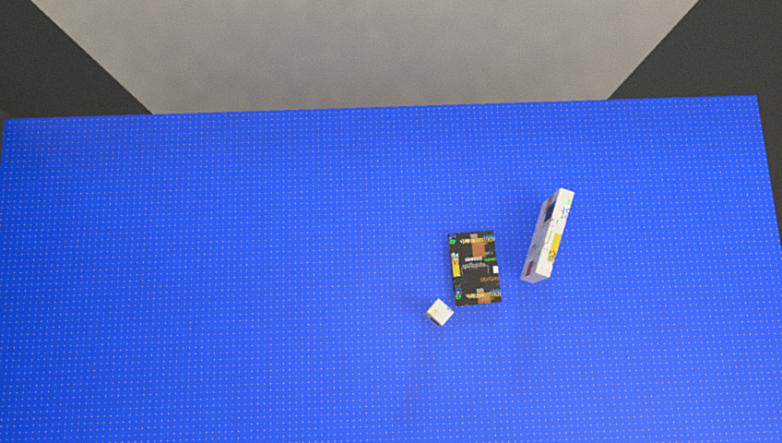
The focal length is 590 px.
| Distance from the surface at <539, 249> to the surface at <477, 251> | 8.4 cm |
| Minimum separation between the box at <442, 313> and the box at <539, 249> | 10.7 cm |
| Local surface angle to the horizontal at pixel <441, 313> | 0° |
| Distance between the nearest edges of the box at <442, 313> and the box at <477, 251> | 1.4 cm |
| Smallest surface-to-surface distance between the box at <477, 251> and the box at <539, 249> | 3.0 cm |
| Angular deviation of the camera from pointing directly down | 11° |
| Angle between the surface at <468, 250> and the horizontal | 0° |
